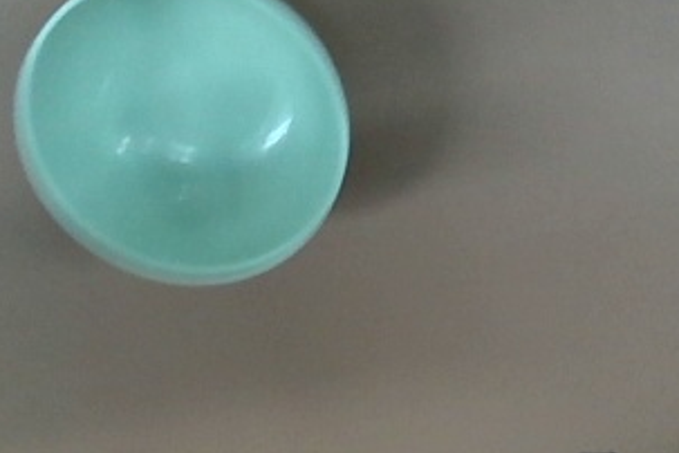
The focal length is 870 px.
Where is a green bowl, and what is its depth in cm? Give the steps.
Position in the image: (180, 108)
Edge pixels: (16, 124), (348, 124)
Size in the image = 348 - 16 = 332 px
Physical size ≈ 13.9 cm
Distance = focal length * physical size / size in the image = 870 * 13.9 / 332 = 36.4 cm
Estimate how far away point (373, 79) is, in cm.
39.8
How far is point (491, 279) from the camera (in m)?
0.433
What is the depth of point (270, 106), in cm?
39.3
